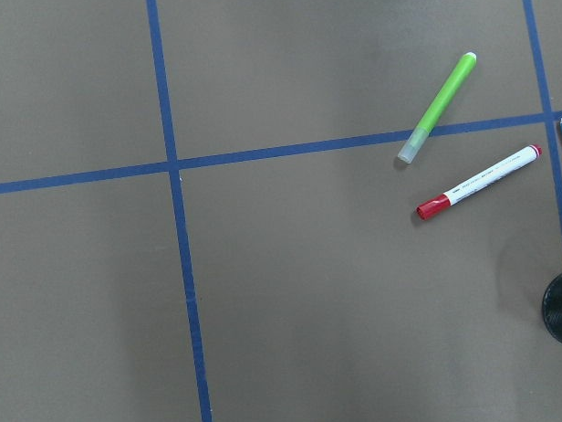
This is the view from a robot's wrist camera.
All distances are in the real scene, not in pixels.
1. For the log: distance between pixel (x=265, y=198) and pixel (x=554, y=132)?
0.318 metres.
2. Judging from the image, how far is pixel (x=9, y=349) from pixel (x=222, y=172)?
0.275 metres.
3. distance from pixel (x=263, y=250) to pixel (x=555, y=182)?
0.320 metres.
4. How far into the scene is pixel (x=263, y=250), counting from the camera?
0.434 metres.
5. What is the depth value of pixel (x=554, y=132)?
0.454 metres.
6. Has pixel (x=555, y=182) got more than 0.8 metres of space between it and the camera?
No.
